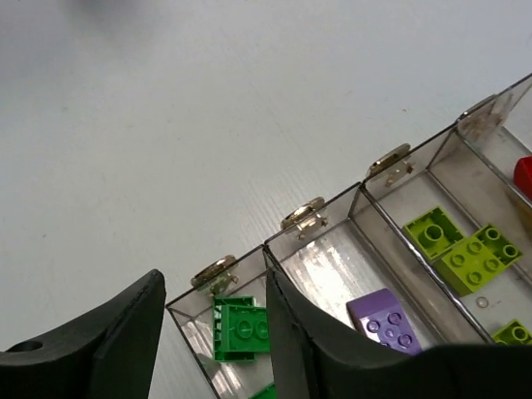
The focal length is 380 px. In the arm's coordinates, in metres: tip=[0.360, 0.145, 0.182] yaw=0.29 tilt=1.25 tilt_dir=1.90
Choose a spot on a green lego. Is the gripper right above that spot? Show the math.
Green lego: at (433, 230)
Going straight down, the gripper lands at: (245, 324)
Gap right in the image: about 0.144 m
Gap up in the image: about 0.069 m
Image right, in the arm's axes = (cos(yaw), sin(yaw)) = (cos(0.29), sin(0.29)) = (0.958, 0.286)
Image up, in the arm's axes = (-sin(yaw), cos(yaw)) = (-0.286, 0.958)
Move = gap right * image right + gap up * image up = 0.144 * (0.958, 0.286) + 0.069 * (-0.286, 0.958) = (0.118, 0.107) m
Goal = tip + move = (0.360, 0.145) + (0.118, 0.107) = (0.478, 0.252) m
Distance to move = sqrt(0.118^2 + 0.107^2) = 0.159 m
Lined up (within 0.02 m)? 0.159 >= 0.02, so no
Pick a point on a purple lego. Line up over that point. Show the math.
Purple lego: at (377, 314)
Going straight down, the gripper lands at: (245, 324)
Gap right in the image: about 0.095 m
Gap up in the image: about 0.007 m
Image right, in the arm's axes = (cos(yaw), sin(yaw)) = (cos(0.29), sin(0.29)) = (0.958, 0.286)
Image up, in the arm's axes = (-sin(yaw), cos(yaw)) = (-0.286, 0.958)
Move = gap right * image right + gap up * image up = 0.095 * (0.958, 0.286) + 0.007 * (-0.286, 0.958) = (0.089, 0.034) m
Goal = tip + move = (0.360, 0.145) + (0.089, 0.034) = (0.449, 0.179) m
Distance to move = sqrt(0.089^2 + 0.034^2) = 0.095 m
Lined up before moving (within 0.02 m)? 0.095 >= 0.02, so no
